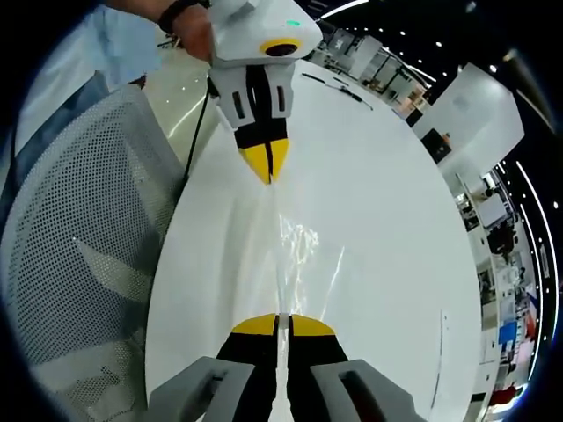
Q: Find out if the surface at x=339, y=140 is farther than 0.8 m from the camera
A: no
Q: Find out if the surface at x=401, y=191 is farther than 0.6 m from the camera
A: no
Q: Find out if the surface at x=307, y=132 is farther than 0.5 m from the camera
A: no
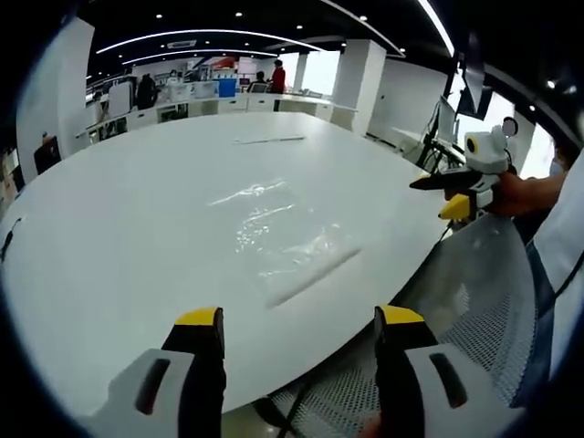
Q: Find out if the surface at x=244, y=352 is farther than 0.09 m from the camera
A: yes
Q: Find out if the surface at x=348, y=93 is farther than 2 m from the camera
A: yes
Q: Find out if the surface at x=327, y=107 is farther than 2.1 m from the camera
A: yes
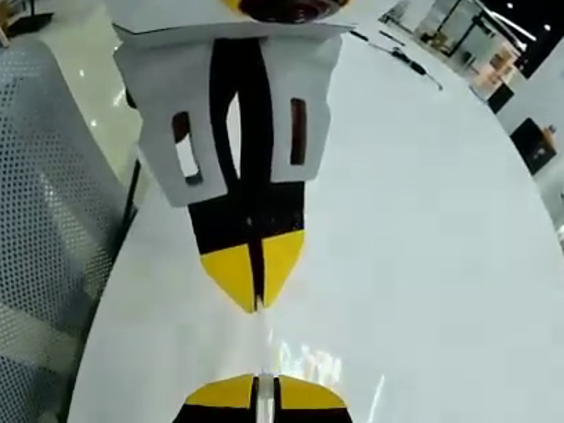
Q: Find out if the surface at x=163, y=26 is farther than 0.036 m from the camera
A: yes
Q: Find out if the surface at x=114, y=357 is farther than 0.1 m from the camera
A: yes
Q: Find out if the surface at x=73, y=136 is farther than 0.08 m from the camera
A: yes
